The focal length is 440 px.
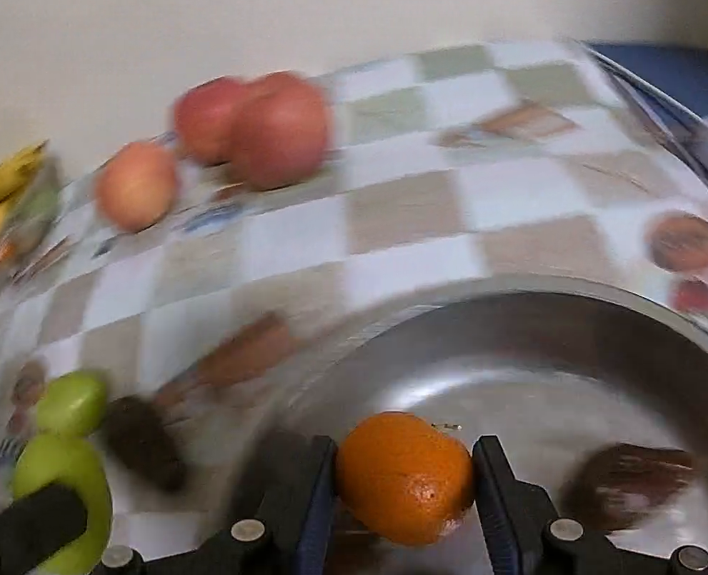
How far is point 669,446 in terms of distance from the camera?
0.441 ft

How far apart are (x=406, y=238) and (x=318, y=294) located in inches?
2.12

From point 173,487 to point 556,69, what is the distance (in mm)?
390

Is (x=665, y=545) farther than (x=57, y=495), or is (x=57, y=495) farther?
(x=665, y=545)

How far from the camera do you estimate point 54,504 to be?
8.5 centimetres

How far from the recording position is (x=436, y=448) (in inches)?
3.94

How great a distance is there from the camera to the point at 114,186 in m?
0.29

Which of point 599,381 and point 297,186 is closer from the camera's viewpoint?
point 599,381

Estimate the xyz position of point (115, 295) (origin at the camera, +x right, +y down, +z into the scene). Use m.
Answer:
(-0.169, 0.001, 0.277)

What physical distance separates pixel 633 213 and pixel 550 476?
0.471 feet

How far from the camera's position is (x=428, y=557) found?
0.14 metres

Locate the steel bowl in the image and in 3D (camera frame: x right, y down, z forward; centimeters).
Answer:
(546, 303), at (7.6, 0.5, 16.1)

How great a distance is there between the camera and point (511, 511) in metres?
0.08

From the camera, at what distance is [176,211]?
1.061ft

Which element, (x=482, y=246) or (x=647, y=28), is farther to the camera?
(x=647, y=28)

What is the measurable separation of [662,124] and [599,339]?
0.702ft

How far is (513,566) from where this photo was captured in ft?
0.21

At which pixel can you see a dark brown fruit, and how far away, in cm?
(625, 481), 11.1 cm

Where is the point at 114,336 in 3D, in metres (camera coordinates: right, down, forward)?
(-0.156, 0.028, 0.254)
